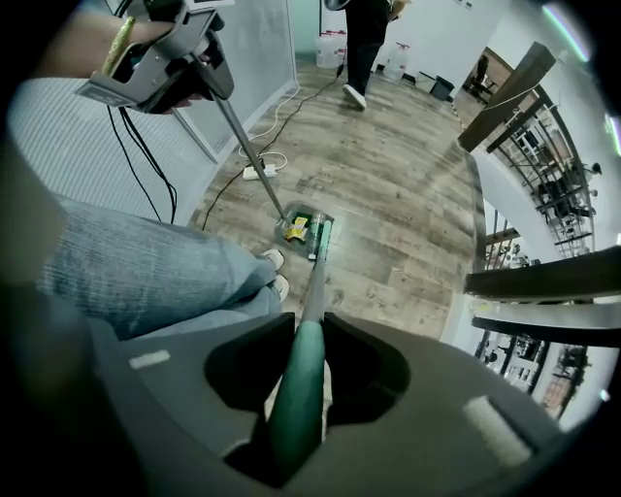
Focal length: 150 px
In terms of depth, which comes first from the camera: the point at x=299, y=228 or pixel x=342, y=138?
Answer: the point at x=299, y=228
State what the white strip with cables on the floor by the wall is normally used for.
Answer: It is used to supply electricity to several plugged-in devices.
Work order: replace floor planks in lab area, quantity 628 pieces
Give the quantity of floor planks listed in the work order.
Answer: 628 pieces
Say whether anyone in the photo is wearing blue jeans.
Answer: Yes, someone is.
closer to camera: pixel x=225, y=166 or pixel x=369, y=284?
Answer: pixel x=369, y=284
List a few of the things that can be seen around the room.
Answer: Wood-look floor, power strip, cables, clear container, people
